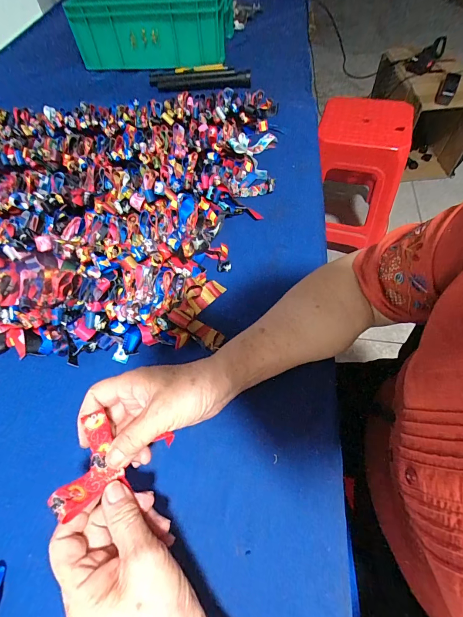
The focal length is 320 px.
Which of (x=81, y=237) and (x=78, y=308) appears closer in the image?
(x=78, y=308)

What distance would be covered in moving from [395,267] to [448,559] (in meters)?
0.24

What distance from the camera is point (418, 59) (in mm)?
1409

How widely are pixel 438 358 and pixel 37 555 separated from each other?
0.41 metres

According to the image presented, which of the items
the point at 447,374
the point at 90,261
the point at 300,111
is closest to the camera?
the point at 447,374

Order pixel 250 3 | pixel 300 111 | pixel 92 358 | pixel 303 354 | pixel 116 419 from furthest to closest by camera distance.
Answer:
pixel 250 3 → pixel 300 111 → pixel 92 358 → pixel 303 354 → pixel 116 419

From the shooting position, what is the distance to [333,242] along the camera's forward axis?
1.30 metres

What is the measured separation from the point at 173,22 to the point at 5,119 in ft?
1.55

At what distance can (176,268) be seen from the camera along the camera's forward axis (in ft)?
1.56

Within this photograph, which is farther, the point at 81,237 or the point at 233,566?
the point at 81,237

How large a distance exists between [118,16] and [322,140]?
65.8 centimetres

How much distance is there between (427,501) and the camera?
257 mm

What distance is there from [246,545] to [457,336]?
10.46 inches

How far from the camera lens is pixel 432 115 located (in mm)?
1360

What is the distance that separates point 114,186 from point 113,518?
0.49 meters

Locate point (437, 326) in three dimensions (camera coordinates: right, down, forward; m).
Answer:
(0.170, 0.015, 0.269)

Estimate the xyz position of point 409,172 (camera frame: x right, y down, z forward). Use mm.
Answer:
(947, -731, 1695)

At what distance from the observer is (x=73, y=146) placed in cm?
61.5

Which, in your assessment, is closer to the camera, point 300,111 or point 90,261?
point 90,261

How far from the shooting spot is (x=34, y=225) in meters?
0.50

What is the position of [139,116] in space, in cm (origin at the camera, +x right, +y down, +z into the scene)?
(-19.8, -41.0, 65.4)

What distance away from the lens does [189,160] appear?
54.4 cm

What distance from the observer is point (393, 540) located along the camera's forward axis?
1.266ft
